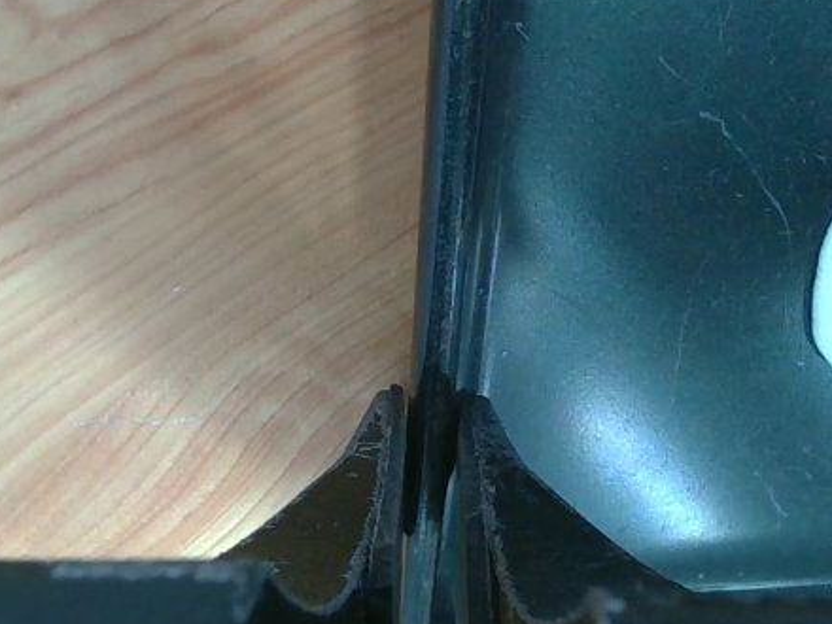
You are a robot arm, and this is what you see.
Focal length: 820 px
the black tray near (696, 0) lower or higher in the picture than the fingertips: Higher
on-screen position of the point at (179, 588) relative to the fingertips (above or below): Below
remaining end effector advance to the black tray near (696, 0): 3.6 cm
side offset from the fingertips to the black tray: Right: 4.0 cm
